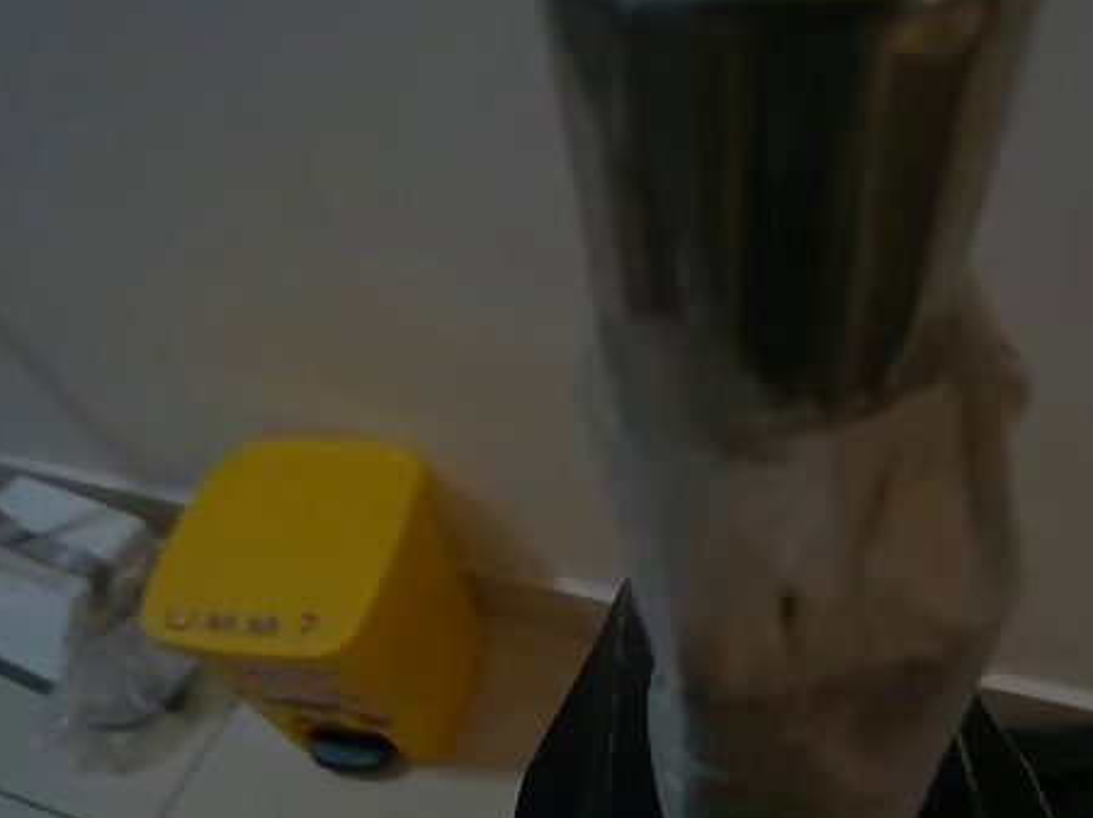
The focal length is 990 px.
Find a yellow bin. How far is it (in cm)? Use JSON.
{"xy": [367, 632], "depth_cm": 86.7}
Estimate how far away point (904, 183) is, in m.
0.067
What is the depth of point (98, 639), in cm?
114.9
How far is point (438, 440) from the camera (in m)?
0.923
